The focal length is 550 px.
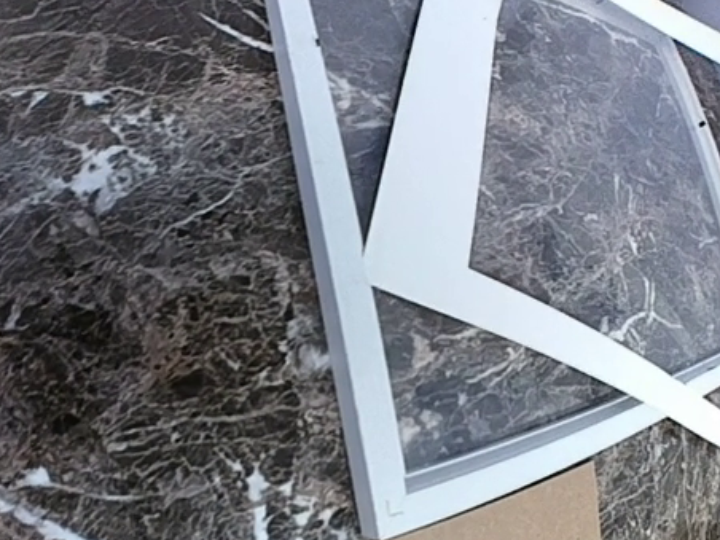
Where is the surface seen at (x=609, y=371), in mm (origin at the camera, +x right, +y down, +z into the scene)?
(147, 57, 294)

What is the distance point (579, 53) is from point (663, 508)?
32.9 cm

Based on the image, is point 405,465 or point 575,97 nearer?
point 405,465

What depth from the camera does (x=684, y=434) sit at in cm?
32.9

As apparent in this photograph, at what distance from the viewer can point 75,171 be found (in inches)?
7.21

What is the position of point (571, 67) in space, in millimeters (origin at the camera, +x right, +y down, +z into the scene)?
(156, -148, 364)

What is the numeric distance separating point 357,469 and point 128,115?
0.165m

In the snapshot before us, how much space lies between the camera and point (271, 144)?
0.742 feet

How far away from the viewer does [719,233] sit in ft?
1.407

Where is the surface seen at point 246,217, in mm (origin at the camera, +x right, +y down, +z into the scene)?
(-45, -21, 212)

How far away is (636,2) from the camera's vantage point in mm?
457

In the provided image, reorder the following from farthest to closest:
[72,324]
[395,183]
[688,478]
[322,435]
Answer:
[688,478]
[395,183]
[322,435]
[72,324]

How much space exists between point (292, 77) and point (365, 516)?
182 mm

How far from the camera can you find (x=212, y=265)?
0.200 metres

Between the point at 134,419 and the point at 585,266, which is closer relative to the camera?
the point at 134,419

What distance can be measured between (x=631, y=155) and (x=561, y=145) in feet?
0.296

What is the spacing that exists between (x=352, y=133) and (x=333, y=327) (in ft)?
0.309

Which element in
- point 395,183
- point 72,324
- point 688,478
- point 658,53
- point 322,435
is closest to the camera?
point 72,324

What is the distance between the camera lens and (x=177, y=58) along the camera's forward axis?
0.706 ft

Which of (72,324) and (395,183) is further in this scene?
(395,183)

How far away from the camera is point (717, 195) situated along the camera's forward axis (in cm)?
43.4

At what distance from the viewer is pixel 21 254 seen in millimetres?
166

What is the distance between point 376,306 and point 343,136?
0.079 metres
